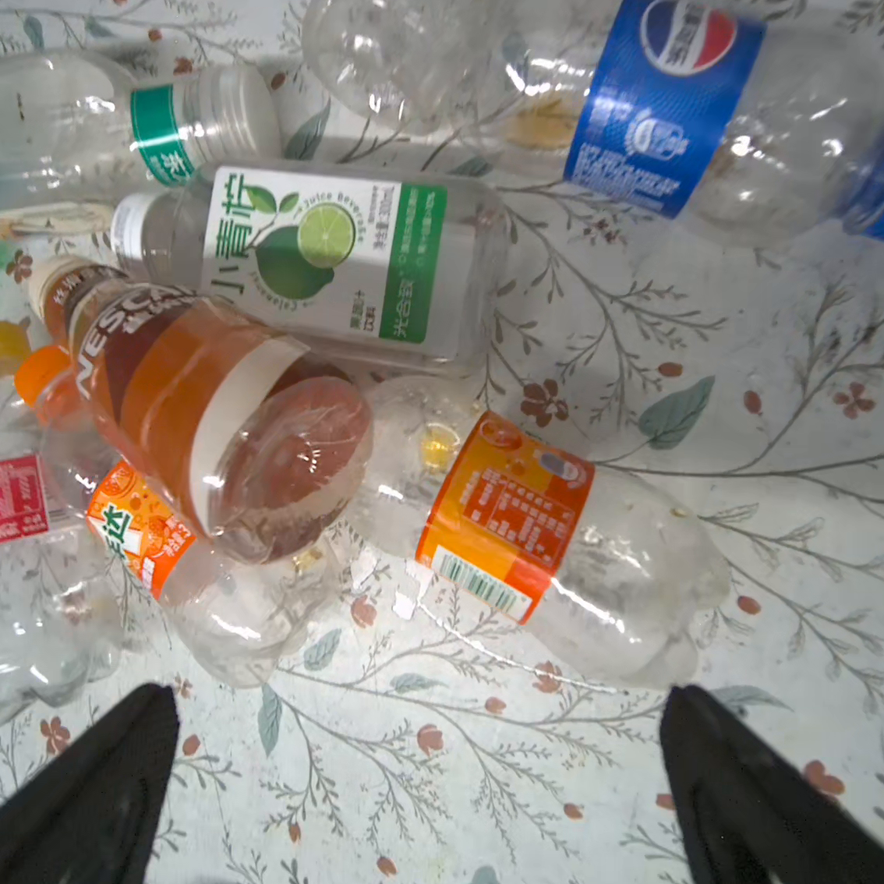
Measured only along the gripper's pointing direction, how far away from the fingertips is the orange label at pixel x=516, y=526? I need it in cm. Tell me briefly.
Approximately 6.5 centimetres.
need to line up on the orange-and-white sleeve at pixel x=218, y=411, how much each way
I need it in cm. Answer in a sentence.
The move is 5.1 centimetres left and 2.7 centimetres up.
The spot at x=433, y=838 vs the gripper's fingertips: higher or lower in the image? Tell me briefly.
The spot at x=433, y=838 is lower in the image.
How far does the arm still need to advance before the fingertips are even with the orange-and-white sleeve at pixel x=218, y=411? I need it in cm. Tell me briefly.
6.2 centimetres more.
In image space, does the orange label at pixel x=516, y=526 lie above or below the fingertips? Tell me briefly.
The orange label at pixel x=516, y=526 appears above the fingertips in the image.
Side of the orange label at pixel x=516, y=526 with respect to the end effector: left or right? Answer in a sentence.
I'd say right.
